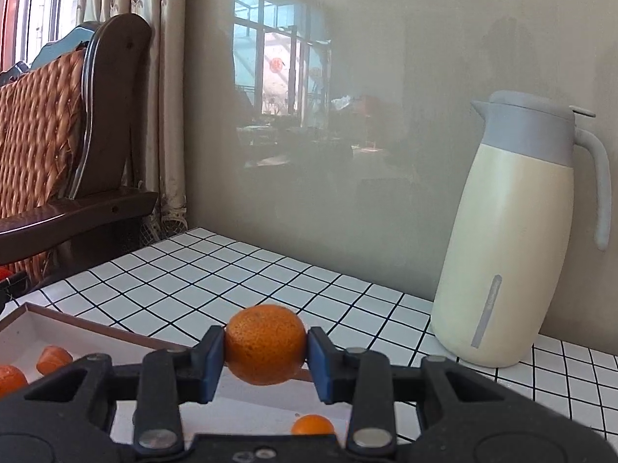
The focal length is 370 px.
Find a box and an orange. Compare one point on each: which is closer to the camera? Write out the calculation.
Box: at (246, 409), depth ≈ 27.2 cm
Orange: at (265, 341), depth ≈ 13.1 cm
Depths: 13.1 < 27.2
Closer: orange
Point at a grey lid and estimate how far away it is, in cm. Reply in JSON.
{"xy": [515, 98], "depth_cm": 24.9}
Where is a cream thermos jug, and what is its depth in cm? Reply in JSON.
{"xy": [513, 222], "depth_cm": 27.1}
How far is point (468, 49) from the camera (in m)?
0.352
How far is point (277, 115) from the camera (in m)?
0.541
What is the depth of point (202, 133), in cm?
63.7
